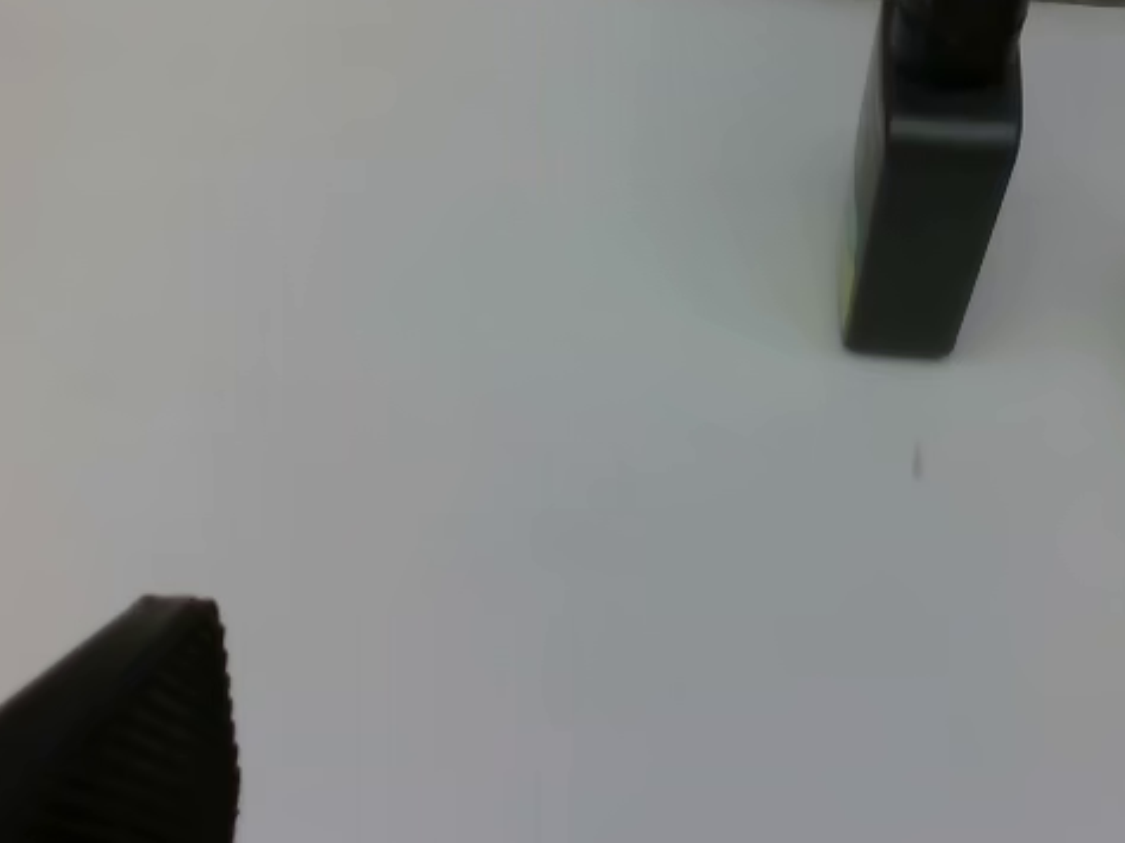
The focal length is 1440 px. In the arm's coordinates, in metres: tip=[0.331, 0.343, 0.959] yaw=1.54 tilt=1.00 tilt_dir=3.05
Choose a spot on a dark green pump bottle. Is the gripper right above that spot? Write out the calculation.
Dark green pump bottle: at (931, 191)
Going straight down, the gripper lands: below the image
Error right in the image ~ 0.081 m
Error up in the image ~ 0.177 m
Image right, in the arm's axes = (cos(yaw), sin(yaw)) = (cos(1.54), sin(1.54)) = (0.031, 1.000)
Image up, in the arm's axes = (-sin(yaw), cos(yaw)) = (-1.000, 0.031)
Move = error right * image right + error up * image up = 0.081 * (0.031, 1.000) + 0.177 * (-1.000, 0.031) = (-0.174, 0.086) m
Target = tip + move = (0.331, 0.343) + (-0.174, 0.086) = (0.157, 0.429) m
Distance to move = sqrt((-0.174)**2 + 0.086**2) = 0.194 m
Lined up (within 0.02 m)? 0.194 >= 0.02, so no
